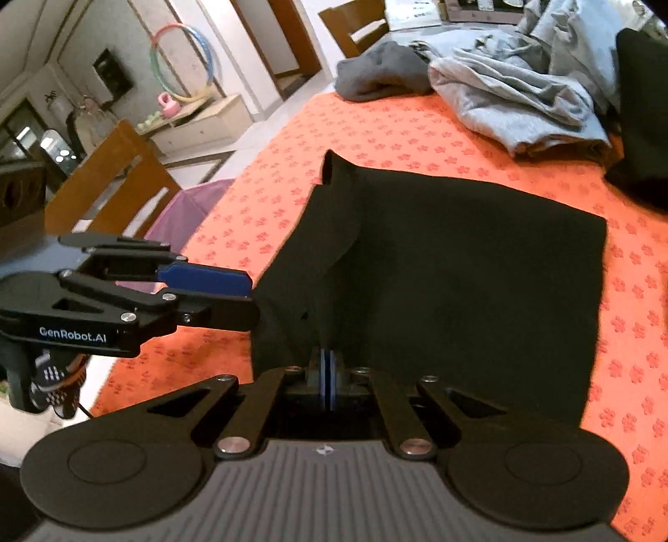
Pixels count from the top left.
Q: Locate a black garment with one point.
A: (459, 271)
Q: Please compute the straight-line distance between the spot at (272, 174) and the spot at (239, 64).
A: 106.1 inches.
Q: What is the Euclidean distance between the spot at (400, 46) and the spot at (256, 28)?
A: 143.5 inches.
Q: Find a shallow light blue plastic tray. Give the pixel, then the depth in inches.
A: Shallow light blue plastic tray not found.
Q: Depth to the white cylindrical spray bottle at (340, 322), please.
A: Not found.
